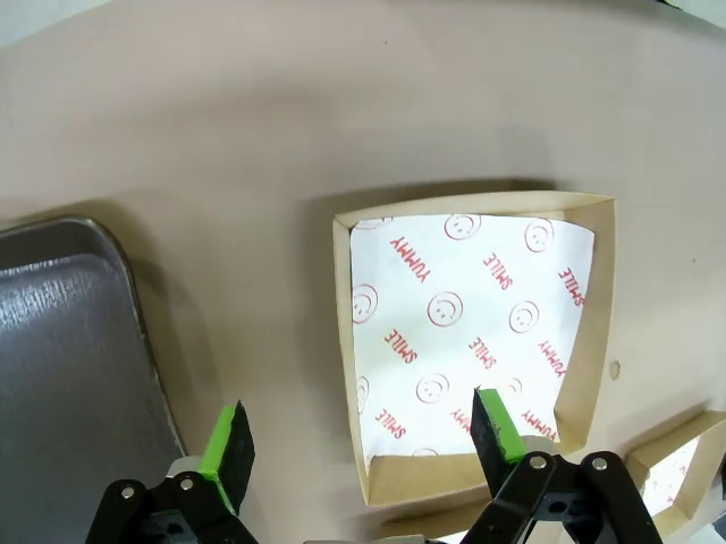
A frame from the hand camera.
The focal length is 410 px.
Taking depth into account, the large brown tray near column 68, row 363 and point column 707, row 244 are 40.4 centimetres apart.
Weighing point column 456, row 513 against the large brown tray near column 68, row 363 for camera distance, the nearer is the large brown tray near column 68, row 363.
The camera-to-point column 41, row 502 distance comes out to 19.1 centimetres.
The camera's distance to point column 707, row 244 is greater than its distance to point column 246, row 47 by 5.9 centimetres.
